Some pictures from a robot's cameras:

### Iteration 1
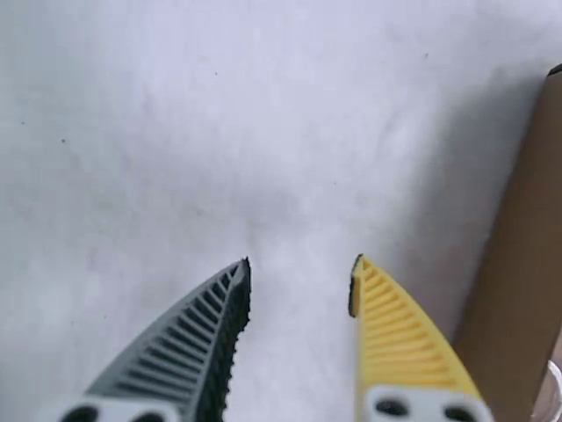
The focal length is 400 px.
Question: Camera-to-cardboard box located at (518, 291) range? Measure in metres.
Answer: The depth is 0.12 metres.

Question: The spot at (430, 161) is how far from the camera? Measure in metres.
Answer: Roughly 0.15 metres.

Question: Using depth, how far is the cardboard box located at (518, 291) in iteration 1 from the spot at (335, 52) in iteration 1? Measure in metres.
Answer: Straight line: 0.10 metres.


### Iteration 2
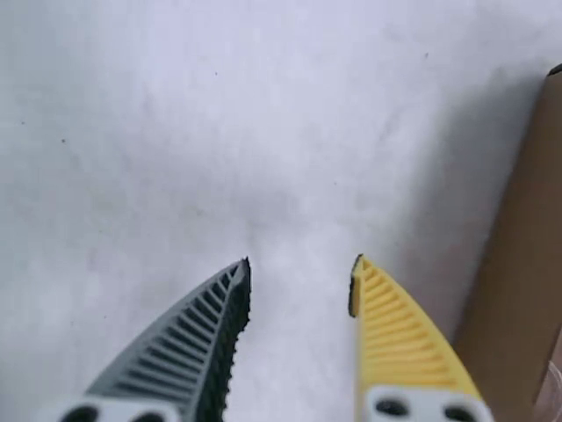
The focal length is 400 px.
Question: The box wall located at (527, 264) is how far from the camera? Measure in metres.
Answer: It's roughly 0.12 metres from the lens.


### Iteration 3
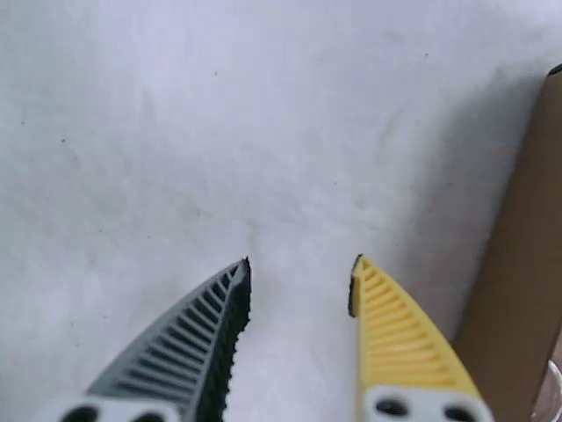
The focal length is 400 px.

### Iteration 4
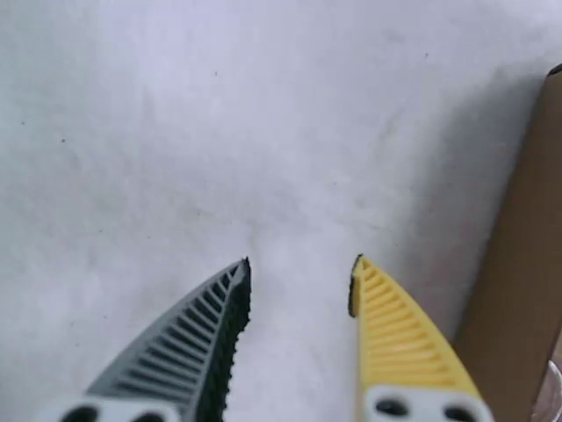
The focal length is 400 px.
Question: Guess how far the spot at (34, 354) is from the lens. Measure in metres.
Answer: The depth is 0.15 metres.

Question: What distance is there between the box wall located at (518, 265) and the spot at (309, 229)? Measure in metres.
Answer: Estimated: 0.07 metres.

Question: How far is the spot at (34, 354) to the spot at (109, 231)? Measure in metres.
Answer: Looks like 0.06 metres.

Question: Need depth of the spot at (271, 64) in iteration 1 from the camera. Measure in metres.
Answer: Roughly 0.15 metres from the viewpoint.


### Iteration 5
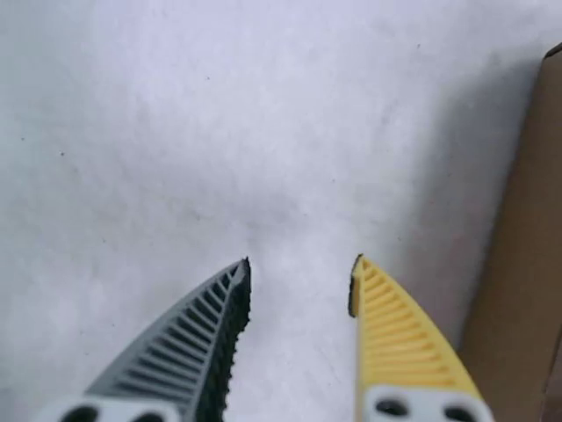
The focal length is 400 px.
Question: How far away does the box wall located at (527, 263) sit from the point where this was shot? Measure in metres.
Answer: Its depth is about 0.12 metres.

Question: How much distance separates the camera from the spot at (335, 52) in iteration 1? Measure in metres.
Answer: Somewhere near 0.15 metres.

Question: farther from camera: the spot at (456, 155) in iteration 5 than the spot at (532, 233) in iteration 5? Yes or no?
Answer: Yes

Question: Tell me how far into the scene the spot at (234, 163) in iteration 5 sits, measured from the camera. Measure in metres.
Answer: It's roughly 0.15 metres from the lens.

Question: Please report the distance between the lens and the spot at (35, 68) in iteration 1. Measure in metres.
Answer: I'd estimate 0.15 metres.

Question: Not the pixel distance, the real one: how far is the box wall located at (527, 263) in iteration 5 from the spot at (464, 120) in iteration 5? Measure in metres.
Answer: Estimated: 0.06 metres.

